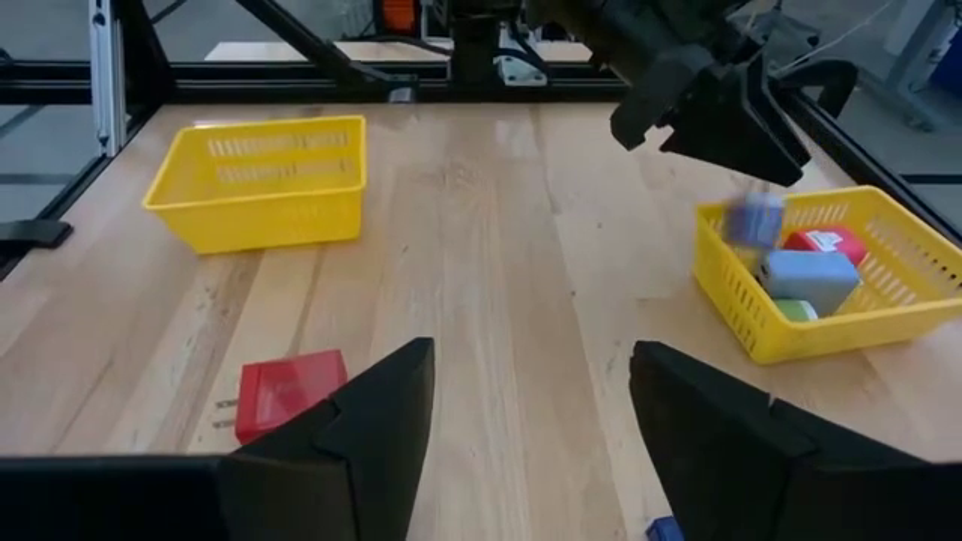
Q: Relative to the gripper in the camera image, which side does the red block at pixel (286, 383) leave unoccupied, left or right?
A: right
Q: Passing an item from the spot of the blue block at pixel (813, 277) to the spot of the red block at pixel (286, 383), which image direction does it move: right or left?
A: left
